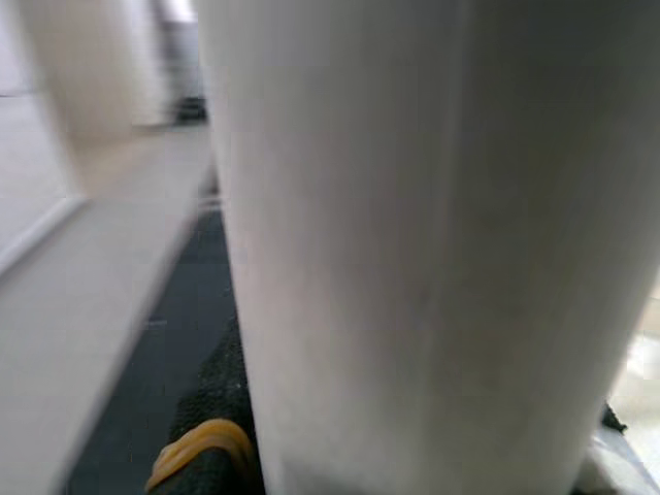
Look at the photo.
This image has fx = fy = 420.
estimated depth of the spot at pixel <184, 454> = 6.0 centimeters
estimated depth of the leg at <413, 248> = 4.9 centimeters
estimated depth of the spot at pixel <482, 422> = 5.8 centimeters
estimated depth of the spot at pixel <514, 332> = 5.2 centimeters
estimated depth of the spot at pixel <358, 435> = 6.2 centimeters
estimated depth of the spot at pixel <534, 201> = 4.6 centimeters
